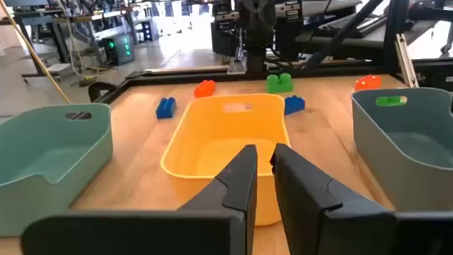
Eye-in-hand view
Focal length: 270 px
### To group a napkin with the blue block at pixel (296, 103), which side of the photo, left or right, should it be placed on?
right

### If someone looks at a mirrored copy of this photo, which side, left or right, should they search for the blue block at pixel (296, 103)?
left

